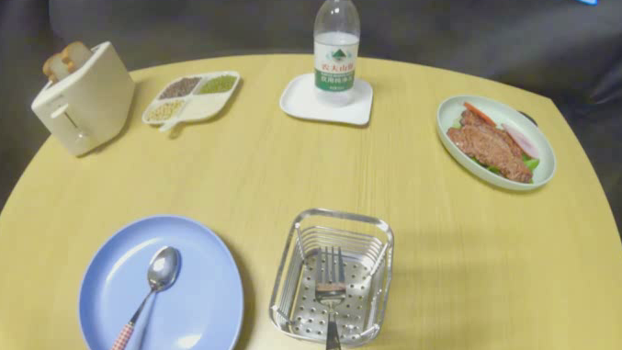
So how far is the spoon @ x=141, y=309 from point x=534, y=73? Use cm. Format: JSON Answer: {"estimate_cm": 89.5}
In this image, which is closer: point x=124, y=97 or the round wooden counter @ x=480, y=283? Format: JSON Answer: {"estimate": "round wooden counter @ x=480, y=283"}
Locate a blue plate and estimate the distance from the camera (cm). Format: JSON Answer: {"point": [195, 331], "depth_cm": 24.7}
